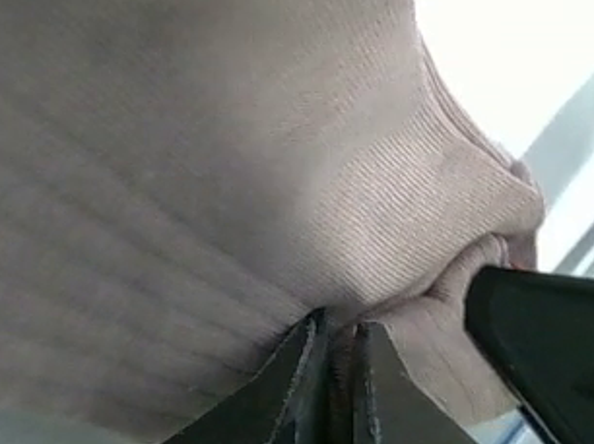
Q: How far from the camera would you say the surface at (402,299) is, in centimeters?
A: 16
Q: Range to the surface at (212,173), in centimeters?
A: 13
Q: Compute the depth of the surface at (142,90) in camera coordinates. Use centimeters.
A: 12
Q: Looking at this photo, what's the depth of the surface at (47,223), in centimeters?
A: 12
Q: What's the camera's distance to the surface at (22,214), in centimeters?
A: 12
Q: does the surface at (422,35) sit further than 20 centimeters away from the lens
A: no
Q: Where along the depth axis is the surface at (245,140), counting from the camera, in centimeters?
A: 13
